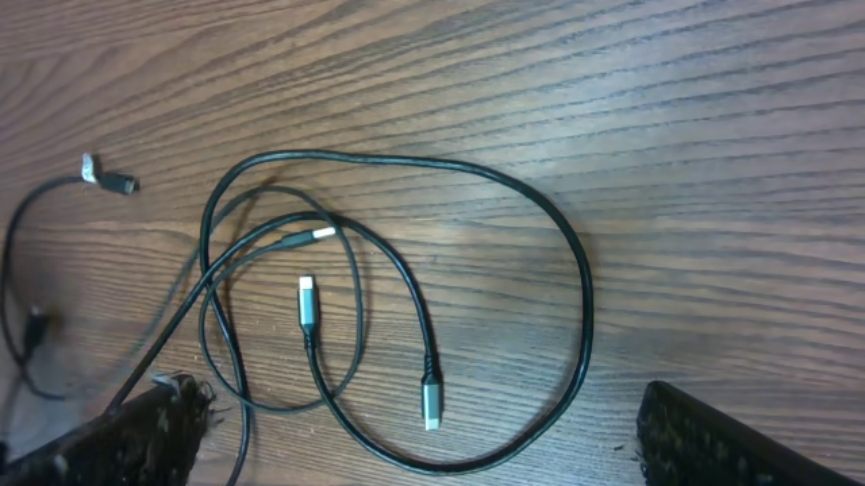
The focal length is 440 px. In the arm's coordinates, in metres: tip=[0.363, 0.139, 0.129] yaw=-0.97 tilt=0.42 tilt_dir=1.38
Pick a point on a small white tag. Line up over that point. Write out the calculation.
Small white tag: pixel (89, 168)
Spot straight below the gripper: (510, 276)
Offset right in the picture ≈ -0.286 m
Offset up in the picture ≈ 0.057 m
Picture right, in the arm's axes = (cos(yaw), sin(yaw)) = (cos(-0.97), sin(-0.97)) = (0.565, -0.825)
Picture up, in the arm's axes = (-sin(yaw), cos(yaw)) = (0.825, 0.565)
Move = offset right × picture right + offset up × picture up = -0.286 × (0.565, -0.825) + 0.057 × (0.825, 0.565) = (-0.115, 0.268) m
Target = tip + move = (0.363, 0.139) + (-0.115, 0.268) = (0.248, 0.407) m
Distance to move = √((-0.115)² + 0.268²) = 0.292 m
Lined up before the move (within 0.02 m)? 0.292 ≥ 0.02, so no
